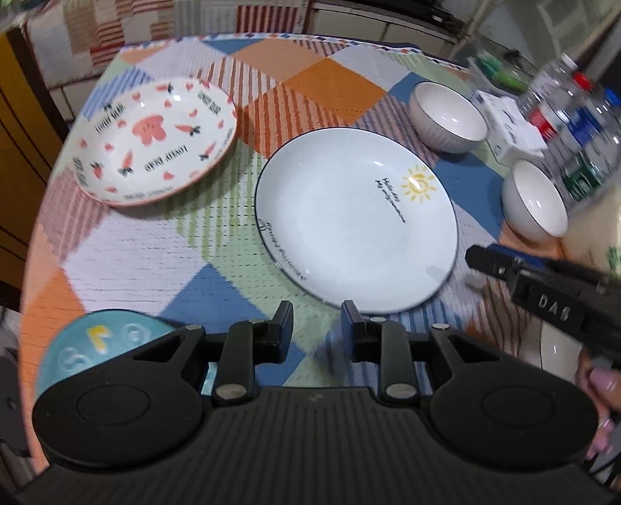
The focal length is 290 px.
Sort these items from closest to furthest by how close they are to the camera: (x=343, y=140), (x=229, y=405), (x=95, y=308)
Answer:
1. (x=229, y=405)
2. (x=95, y=308)
3. (x=343, y=140)

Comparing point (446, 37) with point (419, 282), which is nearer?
point (419, 282)

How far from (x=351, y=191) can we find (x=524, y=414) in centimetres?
26.6

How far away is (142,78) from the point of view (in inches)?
13.42

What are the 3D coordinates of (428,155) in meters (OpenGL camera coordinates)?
(0.152, 0.113, -0.355)

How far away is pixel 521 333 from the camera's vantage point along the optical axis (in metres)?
0.266

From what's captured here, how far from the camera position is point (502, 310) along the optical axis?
0.274 metres

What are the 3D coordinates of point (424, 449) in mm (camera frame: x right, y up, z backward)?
(21, -40, -42)

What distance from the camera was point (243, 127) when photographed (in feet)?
1.054

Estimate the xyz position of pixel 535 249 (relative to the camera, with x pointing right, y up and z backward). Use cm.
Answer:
(31.4, -1.2, -32.5)

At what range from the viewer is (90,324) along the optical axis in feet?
0.579

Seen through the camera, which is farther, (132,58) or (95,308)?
(132,58)

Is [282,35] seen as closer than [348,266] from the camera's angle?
No

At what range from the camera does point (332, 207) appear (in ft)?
0.921

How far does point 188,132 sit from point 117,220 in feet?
0.419

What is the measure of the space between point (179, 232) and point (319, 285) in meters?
0.140

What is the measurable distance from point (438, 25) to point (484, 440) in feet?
5.133

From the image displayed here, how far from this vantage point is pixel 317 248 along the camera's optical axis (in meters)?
0.257

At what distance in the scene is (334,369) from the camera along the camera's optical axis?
0.742 feet

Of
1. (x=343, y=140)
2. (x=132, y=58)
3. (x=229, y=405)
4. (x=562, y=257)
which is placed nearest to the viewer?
(x=229, y=405)

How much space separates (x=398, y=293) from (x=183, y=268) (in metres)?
0.189

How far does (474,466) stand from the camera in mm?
34

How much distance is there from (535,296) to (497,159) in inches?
13.85
